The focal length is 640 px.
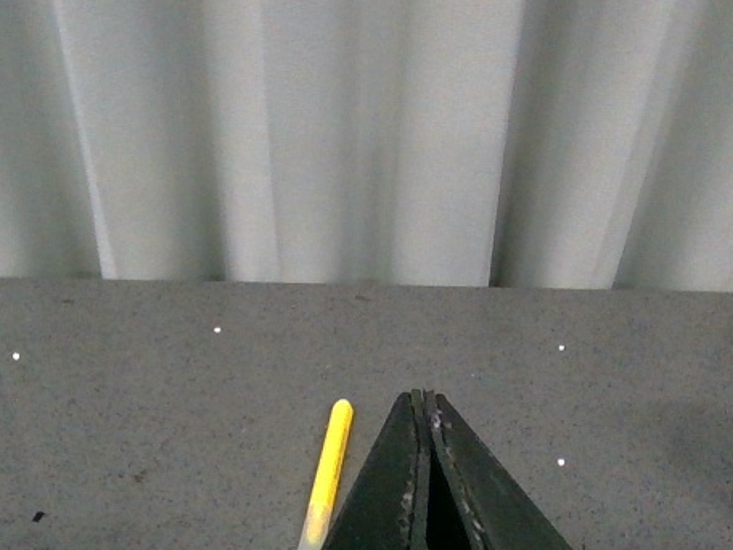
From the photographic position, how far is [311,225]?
612 mm

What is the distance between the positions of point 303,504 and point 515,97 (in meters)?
0.372

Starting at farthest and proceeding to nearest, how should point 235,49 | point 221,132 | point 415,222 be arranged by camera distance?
1. point 415,222
2. point 221,132
3. point 235,49

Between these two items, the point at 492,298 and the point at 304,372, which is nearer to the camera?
the point at 304,372

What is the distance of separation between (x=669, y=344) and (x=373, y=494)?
58.4cm

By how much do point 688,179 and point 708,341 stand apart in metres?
0.163

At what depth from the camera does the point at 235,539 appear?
1.281ft

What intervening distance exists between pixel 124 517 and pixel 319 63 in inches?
14.62

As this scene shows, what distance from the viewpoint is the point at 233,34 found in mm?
510

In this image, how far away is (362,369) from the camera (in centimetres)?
53.4

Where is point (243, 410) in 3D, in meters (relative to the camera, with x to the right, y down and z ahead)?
(-0.094, 0.104, 0.487)

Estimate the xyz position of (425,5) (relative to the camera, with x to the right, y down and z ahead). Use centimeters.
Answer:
(4.6, -21.4, 51.3)

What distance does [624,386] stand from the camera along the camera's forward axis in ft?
1.747

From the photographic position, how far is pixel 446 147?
0.567 m

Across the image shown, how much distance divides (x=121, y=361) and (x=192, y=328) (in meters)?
0.070

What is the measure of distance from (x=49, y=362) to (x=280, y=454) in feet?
0.729

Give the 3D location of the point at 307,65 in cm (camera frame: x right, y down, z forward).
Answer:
(-4.8, -17.2, 52.8)

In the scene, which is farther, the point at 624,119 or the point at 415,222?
the point at 415,222

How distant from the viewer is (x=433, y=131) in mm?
563

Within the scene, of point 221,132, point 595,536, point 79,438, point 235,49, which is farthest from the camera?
point 221,132

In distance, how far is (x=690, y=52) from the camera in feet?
1.903

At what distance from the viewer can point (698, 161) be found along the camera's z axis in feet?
2.062

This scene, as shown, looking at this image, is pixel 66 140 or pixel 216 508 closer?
pixel 216 508
